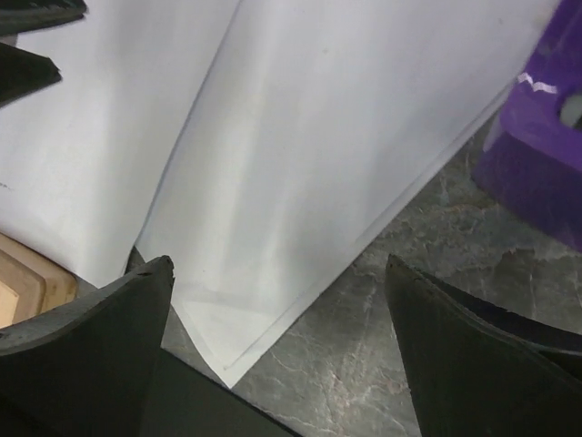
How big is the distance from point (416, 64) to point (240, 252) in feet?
0.41

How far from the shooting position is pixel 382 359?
172 millimetres

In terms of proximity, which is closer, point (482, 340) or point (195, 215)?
point (482, 340)

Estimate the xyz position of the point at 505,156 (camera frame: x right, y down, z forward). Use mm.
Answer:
(61, -18, 112)

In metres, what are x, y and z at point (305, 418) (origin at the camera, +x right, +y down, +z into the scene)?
(0.007, 0.095, 0.186)

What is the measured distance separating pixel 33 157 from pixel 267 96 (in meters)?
0.22

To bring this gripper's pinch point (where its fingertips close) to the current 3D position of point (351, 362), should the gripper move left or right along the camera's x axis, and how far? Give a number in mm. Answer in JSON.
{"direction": "right", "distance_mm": 32}

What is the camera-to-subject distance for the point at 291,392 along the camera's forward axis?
191mm

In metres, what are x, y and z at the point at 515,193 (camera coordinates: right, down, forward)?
(0.076, -0.008, 0.134)

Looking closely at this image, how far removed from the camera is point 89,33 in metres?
0.29

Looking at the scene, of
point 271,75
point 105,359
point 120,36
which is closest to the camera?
point 105,359

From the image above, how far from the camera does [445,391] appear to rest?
0.10 metres

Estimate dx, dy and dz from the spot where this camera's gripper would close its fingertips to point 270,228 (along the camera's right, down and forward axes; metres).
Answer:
(-0.006, -0.012, 0.055)

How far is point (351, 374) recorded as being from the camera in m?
0.18

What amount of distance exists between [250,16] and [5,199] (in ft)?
0.86

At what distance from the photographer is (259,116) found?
0.21 m

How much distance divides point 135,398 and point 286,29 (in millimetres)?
188

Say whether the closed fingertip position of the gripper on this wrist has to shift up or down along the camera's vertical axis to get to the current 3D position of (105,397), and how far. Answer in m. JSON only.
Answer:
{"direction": "down", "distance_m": 0.025}

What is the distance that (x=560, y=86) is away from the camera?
9.5 centimetres

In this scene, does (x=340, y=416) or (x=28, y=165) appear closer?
(x=340, y=416)

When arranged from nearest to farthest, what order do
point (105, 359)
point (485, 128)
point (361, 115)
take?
point (105, 359)
point (485, 128)
point (361, 115)

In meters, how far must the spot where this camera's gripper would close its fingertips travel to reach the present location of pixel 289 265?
0.05

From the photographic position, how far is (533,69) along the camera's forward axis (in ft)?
0.33

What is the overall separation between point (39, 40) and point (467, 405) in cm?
39.7

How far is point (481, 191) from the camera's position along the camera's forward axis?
16.1 cm

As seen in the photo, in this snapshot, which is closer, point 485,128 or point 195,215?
point 485,128

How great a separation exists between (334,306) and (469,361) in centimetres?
10.2
